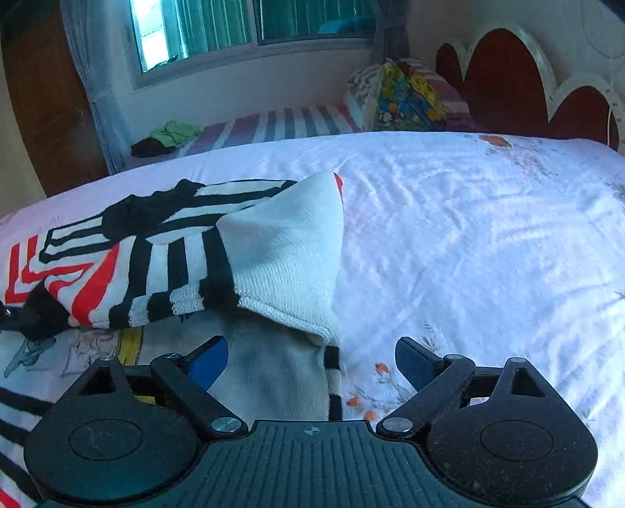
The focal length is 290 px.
red headboard pixel:
x=504, y=82
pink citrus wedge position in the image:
No pink citrus wedge in this image
camera range to the colourful pillow seen at x=406, y=98:
40.3 in
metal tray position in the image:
No metal tray visible
the bed sheet seen at x=469, y=242 depth:
9.5 in
